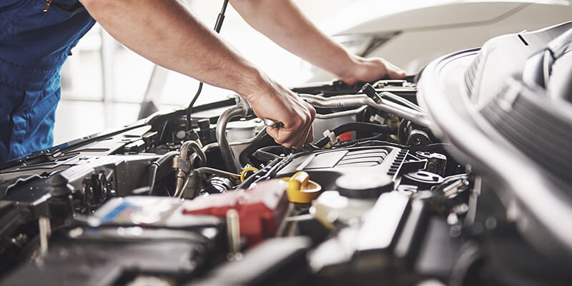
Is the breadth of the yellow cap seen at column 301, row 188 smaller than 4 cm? no
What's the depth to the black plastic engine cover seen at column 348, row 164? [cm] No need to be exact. 126
